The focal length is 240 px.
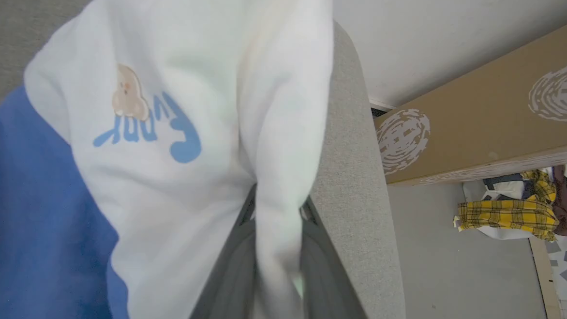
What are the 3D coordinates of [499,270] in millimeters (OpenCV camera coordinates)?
(1031, 533, 1118)

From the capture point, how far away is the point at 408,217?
0.918 meters

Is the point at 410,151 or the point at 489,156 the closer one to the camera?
the point at 489,156

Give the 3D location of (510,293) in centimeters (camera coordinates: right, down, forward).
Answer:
(109.0, 64.5, 110.9)

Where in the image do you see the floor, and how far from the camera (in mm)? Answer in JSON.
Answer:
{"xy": [455, 276], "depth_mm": 961}

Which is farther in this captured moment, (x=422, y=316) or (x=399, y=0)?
(x=422, y=316)

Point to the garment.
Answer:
(164, 178)

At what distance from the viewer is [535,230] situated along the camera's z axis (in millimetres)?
826

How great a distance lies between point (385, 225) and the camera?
29.0 cm

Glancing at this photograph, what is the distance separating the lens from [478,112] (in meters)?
0.591

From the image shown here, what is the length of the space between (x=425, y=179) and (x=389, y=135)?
6.88 inches

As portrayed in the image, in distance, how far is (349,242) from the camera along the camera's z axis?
242 millimetres

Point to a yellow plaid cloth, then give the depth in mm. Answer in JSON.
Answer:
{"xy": [507, 212], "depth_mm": 888}

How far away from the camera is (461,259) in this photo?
100.5 centimetres

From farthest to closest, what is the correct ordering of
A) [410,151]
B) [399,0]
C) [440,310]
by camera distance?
[440,310] > [410,151] > [399,0]

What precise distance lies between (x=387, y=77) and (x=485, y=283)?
41.56 inches

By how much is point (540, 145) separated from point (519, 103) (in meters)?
0.102

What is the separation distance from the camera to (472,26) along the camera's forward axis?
54.1 centimetres

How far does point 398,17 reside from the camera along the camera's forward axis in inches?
20.06

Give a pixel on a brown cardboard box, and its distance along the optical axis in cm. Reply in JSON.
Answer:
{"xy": [478, 120], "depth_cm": 58.8}

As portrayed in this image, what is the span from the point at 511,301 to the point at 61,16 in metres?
1.740
